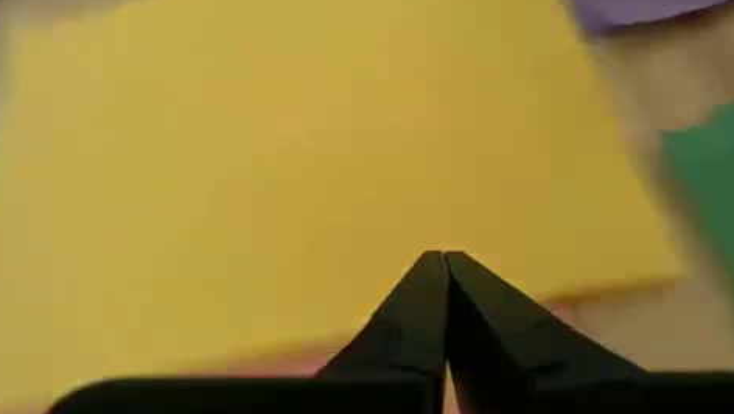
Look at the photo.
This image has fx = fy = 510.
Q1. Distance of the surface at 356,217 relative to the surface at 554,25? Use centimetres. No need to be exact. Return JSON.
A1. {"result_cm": 11}

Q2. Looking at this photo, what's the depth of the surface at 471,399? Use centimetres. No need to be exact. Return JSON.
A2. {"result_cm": 8}

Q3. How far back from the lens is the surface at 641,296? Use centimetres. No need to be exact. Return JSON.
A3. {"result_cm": 14}

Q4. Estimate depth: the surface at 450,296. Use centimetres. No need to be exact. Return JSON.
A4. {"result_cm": 8}

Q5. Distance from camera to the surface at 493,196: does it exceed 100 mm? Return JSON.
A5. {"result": true}

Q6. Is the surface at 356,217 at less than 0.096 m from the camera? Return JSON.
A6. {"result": false}

